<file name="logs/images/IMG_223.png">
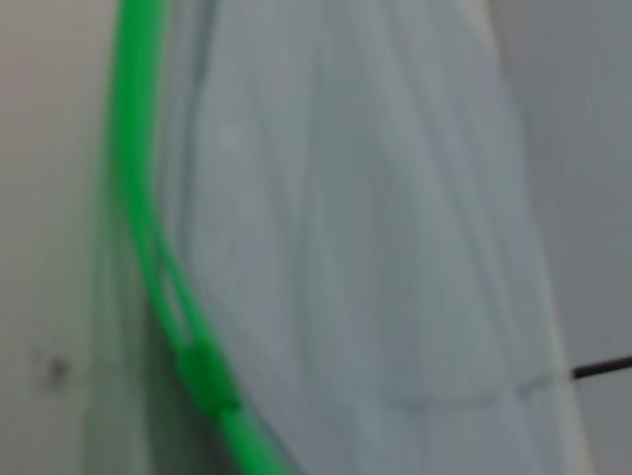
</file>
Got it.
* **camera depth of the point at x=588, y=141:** 17.6 inches
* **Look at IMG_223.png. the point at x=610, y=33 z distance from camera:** 17.6 inches
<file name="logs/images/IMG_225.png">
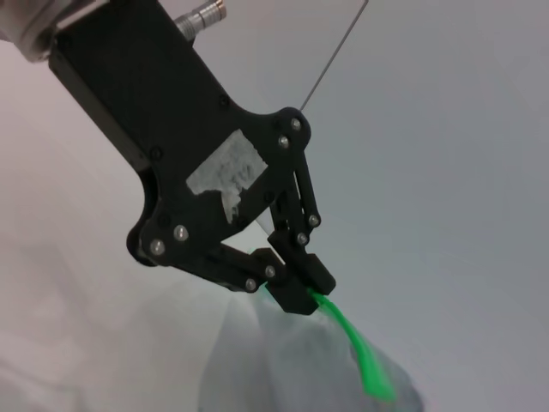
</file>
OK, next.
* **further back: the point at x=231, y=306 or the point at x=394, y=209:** the point at x=394, y=209
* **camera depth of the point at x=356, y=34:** 20.7 inches
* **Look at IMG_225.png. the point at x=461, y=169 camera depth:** 17.9 inches
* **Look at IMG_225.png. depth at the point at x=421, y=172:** 19.0 inches
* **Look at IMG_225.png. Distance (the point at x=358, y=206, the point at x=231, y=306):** 7.2 inches
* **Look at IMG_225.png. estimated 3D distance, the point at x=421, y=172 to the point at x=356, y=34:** 6.2 inches
